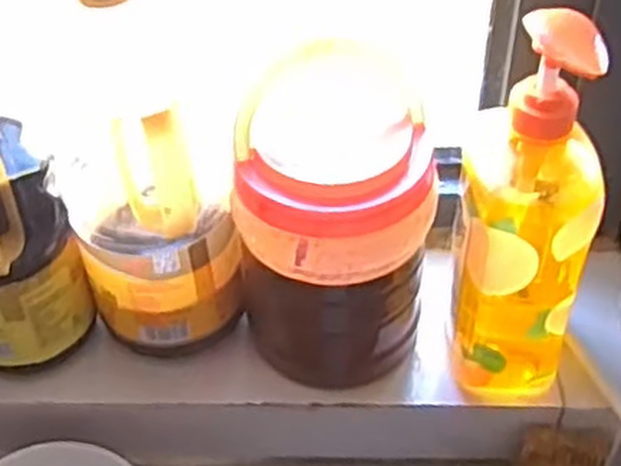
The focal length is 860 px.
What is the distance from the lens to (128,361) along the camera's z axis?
624mm

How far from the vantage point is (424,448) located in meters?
0.64

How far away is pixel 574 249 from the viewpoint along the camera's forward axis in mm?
495

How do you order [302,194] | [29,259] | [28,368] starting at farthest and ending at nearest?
[28,368] → [29,259] → [302,194]

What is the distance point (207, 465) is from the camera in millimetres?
636

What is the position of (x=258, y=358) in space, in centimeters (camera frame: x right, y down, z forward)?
(-3.8, 8.9, 62.3)

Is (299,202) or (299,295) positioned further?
(299,295)

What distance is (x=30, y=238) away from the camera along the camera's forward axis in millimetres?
541

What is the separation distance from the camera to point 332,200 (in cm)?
49.2

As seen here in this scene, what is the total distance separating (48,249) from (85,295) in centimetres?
6.0

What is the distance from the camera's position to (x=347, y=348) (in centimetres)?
58.8

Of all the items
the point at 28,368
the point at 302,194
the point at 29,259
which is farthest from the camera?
the point at 28,368

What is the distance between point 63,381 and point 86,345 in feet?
0.10

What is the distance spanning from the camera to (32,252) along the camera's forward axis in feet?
1.79

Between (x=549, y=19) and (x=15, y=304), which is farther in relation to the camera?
(x=15, y=304)

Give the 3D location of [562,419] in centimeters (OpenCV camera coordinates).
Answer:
(16.9, 12.4, 59.8)

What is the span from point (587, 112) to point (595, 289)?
0.441ft

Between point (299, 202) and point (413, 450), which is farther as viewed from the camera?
point (413, 450)

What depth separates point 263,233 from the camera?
1.673 feet

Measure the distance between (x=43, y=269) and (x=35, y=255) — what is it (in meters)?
0.01

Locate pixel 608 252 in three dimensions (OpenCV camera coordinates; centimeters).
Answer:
(21.6, 1.3, 63.9)

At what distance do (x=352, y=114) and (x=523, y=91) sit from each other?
0.412ft
